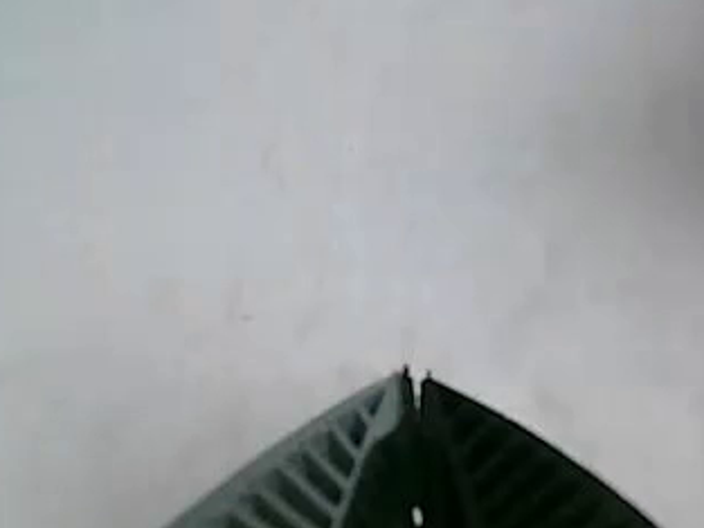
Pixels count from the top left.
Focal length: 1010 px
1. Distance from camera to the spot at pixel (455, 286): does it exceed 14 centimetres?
yes
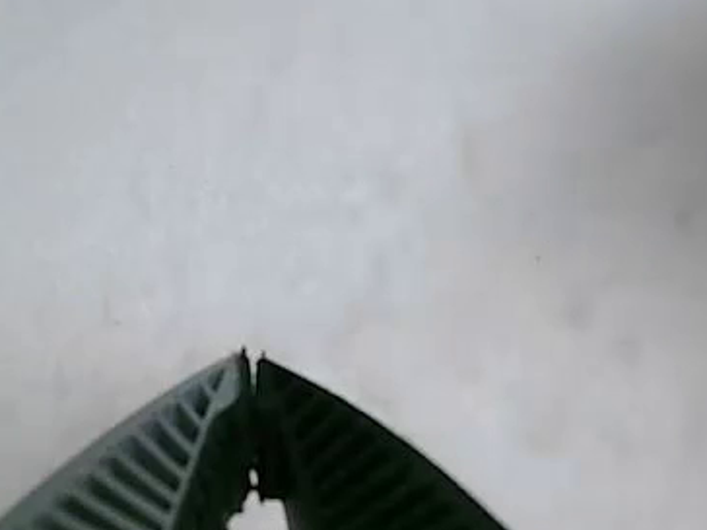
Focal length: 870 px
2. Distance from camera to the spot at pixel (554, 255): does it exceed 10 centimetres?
yes
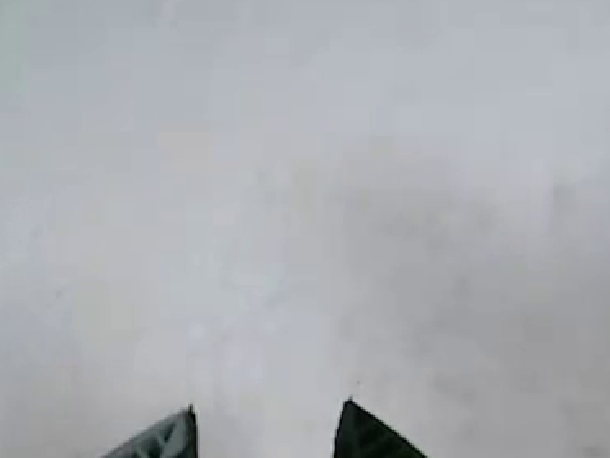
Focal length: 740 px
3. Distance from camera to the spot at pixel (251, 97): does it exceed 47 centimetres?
no
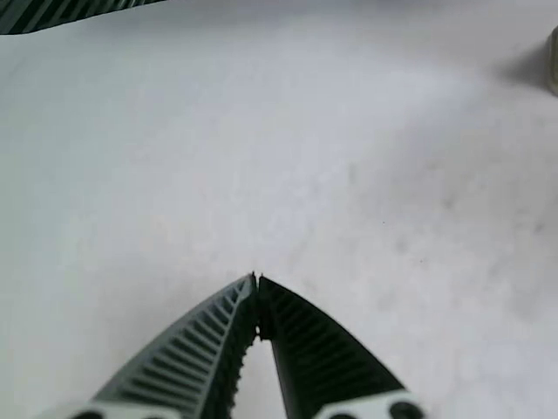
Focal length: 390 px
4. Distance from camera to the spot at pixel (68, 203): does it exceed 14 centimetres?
yes
